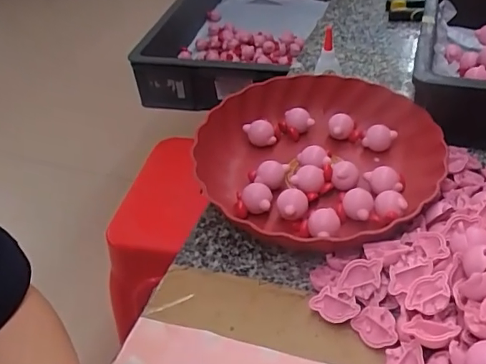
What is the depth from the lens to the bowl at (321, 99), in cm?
51.4
